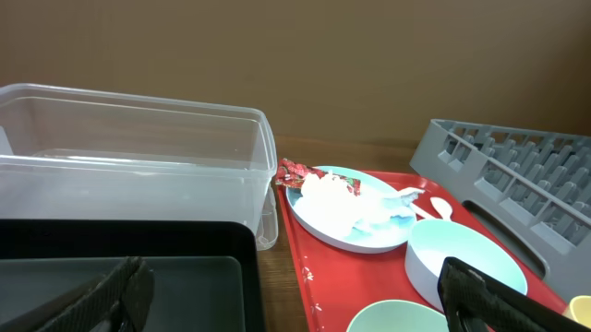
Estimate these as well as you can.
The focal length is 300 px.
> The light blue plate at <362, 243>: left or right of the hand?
right
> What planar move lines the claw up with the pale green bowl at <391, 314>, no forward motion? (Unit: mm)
80 to the right; 149 down
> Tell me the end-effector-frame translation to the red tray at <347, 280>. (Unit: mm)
55 to the right; 180 down; 165 forward
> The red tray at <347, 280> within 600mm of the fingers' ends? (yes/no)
yes
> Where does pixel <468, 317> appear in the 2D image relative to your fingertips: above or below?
below
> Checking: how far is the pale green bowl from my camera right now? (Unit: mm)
249
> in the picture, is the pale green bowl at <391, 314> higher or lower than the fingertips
lower
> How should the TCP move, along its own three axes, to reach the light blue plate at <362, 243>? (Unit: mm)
83 to the right; 179 down; 225 forward
